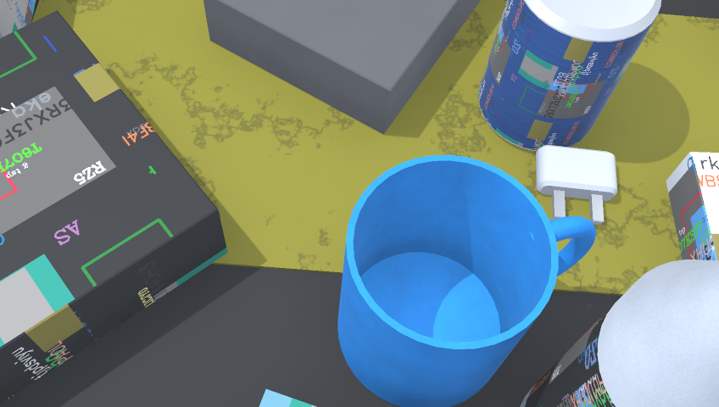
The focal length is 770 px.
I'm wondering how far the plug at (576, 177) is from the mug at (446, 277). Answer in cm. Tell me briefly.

9.8 cm

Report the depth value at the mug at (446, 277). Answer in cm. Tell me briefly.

Approximately 42.3 cm.

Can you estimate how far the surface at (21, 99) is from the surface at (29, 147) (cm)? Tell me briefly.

Looks like 3.0 cm.

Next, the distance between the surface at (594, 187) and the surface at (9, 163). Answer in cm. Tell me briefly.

About 31.5 cm apart.

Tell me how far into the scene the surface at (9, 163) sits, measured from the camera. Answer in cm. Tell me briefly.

I'd say 38.5 cm.

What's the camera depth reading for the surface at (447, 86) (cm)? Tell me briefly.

Approximately 48.9 cm.

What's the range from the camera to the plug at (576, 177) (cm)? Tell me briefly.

It's 44.5 cm away.

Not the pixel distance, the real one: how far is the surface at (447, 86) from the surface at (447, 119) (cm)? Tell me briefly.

Looks like 2.5 cm.

